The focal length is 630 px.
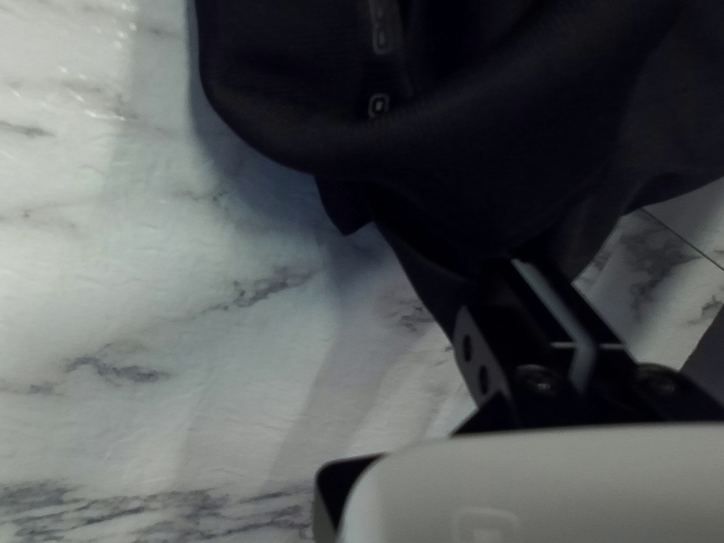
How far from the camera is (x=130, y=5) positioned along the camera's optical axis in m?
0.146

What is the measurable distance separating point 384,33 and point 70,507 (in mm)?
170

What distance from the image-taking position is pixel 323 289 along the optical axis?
0.222 m

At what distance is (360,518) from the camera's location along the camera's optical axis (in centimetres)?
7.4

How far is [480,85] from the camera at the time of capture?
146mm

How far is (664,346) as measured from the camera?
41.8cm

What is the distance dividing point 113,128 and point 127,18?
2.7cm

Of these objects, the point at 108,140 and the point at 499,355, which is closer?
the point at 499,355

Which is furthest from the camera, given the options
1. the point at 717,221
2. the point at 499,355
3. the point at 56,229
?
the point at 717,221

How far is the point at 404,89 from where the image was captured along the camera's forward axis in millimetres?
159

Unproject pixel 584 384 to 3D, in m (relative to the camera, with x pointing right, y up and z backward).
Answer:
(0.042, -0.022, -0.128)

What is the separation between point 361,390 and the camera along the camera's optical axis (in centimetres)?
25.7

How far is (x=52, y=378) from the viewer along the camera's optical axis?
16.9 centimetres

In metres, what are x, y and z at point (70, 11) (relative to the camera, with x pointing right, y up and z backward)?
(-0.067, 0.061, -0.138)

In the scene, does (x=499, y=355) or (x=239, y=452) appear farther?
(x=239, y=452)

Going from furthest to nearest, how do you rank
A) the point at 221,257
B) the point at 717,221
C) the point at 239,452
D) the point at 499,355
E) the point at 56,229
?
the point at 717,221
the point at 239,452
the point at 221,257
the point at 56,229
the point at 499,355

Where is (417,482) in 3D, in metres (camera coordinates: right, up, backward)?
(0.006, -0.025, -0.076)

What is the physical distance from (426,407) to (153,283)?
155 mm

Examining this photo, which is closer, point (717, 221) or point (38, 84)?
point (38, 84)

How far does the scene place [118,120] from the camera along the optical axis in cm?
15.5

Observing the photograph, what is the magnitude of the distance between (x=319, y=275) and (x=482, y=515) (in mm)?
151

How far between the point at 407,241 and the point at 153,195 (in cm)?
7.1
